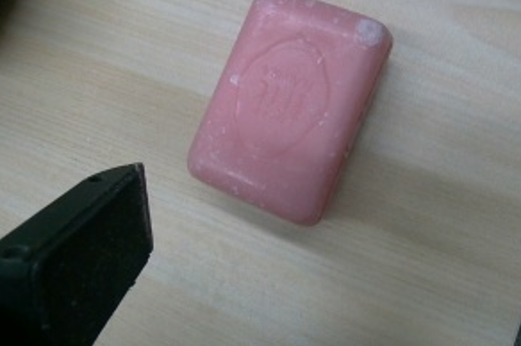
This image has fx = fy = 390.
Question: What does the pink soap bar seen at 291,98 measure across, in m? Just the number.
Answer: 0.051

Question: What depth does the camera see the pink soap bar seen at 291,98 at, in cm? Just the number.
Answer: 13.2

